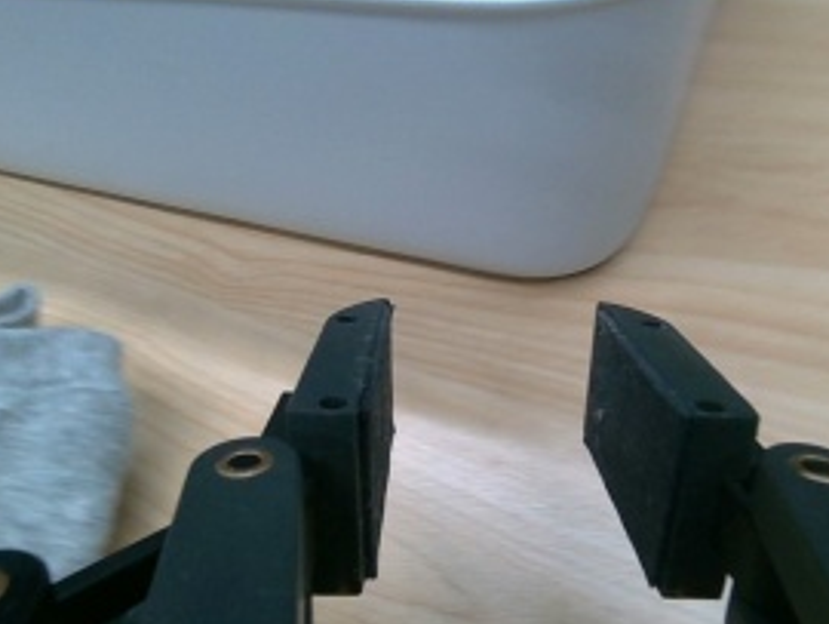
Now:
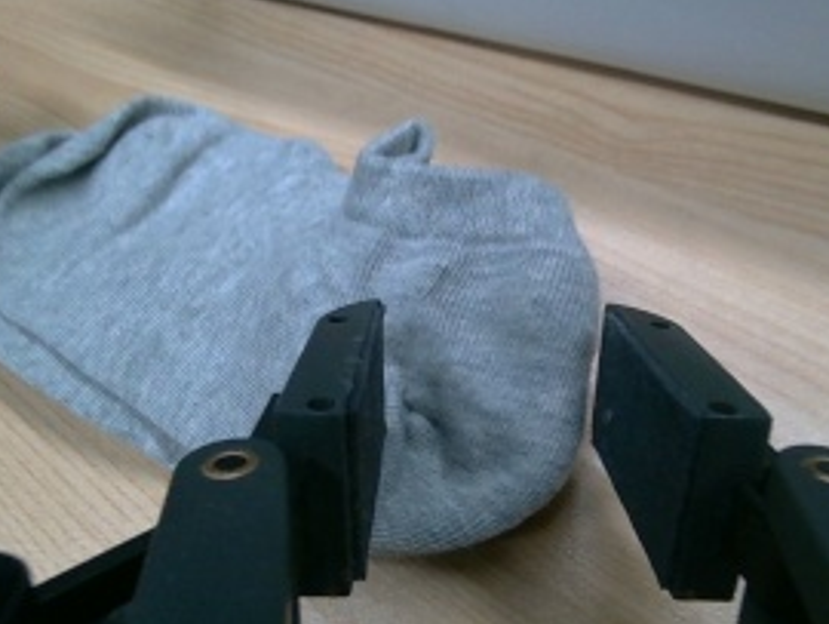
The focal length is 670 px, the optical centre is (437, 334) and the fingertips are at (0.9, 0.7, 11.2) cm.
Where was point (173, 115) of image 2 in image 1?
out of view
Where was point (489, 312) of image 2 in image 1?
[37, 441]
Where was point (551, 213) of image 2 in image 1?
[92, 358]
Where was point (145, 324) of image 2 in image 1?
out of view
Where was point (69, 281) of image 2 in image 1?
out of view
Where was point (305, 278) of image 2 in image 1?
out of view
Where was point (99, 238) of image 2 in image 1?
out of view
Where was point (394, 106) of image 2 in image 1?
[58, 260]
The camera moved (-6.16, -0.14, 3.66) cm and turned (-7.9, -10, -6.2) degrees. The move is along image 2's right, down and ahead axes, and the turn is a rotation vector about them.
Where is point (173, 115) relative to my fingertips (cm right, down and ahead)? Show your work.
In image 1: out of view, so can't triangulate
Estimated depth: about 18.3 cm
Right of the camera = (x - centre x) * depth / focal length = (173 - 437) * 18.3 / 670 = -7.2 cm
Down from the camera = (y - centre y) * depth / focal length = (115 - 334) * 18.3 / 670 = -6.0 cm
From the fingertips = (right, down, depth) - fingertips = (-7.2, -6.0, 18.3) - (0.9, 0.7, 11.2) = (-8.1, -6.7, 7.1) cm
Would the fingertips close on that exact spot? no
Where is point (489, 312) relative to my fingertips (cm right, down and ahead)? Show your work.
In image 1: (37, 441)
Lens distortion: small
Without the rotation = (37, 441) rotated by (7.9, 10, 6.2) degrees = (181, 309)
Shift in x = 181 - 489 = -308 px
Pixels from centre = 181 - 437 = -256 px
Depth = (focal length * move right - pixels from centre * move ahead) / shift = (670 * (-6.16) - (-256) * 3.66) / (-308) = (-4127.2 - (-936.96)) / (-308) = -3190.24 / (-308) = 10.4 cm
Right of the camera = (x - centre x) * depth / focal length = (489 - 437) * 10.4 / 670 = 0.8 cm
Down from the camera = (y - centre y) * depth / focal length = (312 - 334) * 10.4 / 670 = -0.3 cm
From the fingertips = (right, down, depth) - fingertips = (0.8, -0.3, 10.4) - (0.9, 0.7, 11.2) = (-0.1, -1.0, -0.8) cm
Would the fingertips close on that exact spot? maybe
